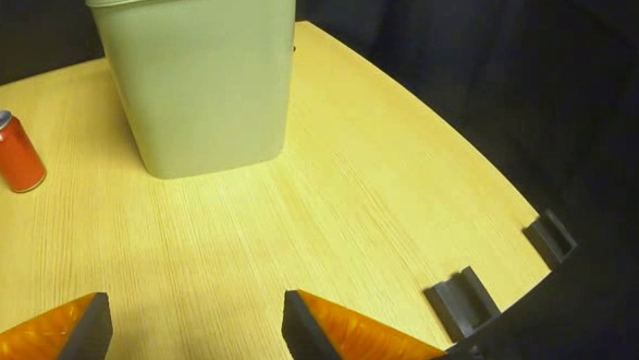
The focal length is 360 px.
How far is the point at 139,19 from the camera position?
0.750 feet

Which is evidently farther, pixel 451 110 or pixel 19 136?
pixel 451 110

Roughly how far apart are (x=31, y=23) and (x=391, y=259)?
717 millimetres

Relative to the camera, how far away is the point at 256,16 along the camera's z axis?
0.271 m

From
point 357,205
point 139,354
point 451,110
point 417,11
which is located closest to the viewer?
point 139,354

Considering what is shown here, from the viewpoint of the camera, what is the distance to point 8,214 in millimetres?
301

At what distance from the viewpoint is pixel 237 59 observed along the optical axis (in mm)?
295

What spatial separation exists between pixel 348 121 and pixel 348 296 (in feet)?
0.891

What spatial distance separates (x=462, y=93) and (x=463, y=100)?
2.1 centimetres

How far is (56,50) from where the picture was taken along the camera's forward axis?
49.7 centimetres

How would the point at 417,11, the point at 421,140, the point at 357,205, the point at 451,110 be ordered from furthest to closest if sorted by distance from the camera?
the point at 451,110 → the point at 417,11 → the point at 421,140 → the point at 357,205

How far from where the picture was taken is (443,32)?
2.386 feet

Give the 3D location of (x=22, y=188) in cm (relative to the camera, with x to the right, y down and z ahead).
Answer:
(-36.4, 2.0, 32.2)

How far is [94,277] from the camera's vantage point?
0.277m

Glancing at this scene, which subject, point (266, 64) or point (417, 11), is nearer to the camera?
point (266, 64)

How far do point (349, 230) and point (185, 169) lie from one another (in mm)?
196

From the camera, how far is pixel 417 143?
46.6cm

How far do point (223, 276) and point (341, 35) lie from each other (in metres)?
0.740

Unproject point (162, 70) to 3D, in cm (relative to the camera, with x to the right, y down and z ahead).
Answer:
(-13.4, -11.1, 27.2)

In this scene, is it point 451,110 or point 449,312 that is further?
point 451,110

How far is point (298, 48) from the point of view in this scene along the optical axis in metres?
0.639

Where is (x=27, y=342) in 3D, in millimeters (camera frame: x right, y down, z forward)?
(-90, 68, 76)

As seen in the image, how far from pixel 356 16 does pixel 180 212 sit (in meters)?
0.711
